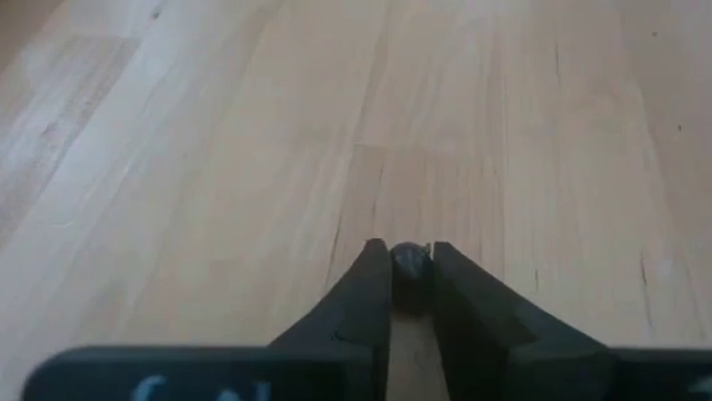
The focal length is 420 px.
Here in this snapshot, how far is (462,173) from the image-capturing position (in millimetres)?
124

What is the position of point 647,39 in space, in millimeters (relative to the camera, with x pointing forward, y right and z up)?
(151, 110, 61)

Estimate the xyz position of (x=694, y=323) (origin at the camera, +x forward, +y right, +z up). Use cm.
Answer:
(9.8, 8.3, -3.0)

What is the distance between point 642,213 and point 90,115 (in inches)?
7.04

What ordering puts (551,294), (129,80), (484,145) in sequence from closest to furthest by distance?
(551,294)
(484,145)
(129,80)

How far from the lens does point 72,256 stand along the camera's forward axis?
118 millimetres

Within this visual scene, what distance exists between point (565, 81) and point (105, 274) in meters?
0.156

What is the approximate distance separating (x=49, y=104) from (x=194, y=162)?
2.52 inches

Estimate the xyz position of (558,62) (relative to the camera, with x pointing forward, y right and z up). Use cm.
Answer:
(14.7, 7.4, 5.0)

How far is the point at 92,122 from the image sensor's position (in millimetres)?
144

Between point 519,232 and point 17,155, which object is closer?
point 519,232

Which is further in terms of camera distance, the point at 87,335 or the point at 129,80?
the point at 129,80

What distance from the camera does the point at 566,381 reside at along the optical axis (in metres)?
0.042

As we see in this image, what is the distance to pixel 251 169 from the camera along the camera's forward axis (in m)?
0.130

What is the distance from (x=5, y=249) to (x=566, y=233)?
157 millimetres

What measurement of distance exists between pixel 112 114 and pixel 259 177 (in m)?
0.062

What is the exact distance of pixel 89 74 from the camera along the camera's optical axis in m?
0.157

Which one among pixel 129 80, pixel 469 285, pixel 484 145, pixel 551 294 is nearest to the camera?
pixel 469 285

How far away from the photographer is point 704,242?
10.8 cm

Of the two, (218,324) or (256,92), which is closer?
(218,324)

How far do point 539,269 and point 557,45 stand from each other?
92mm

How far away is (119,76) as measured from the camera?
15.6 cm

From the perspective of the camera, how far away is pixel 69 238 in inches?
4.75
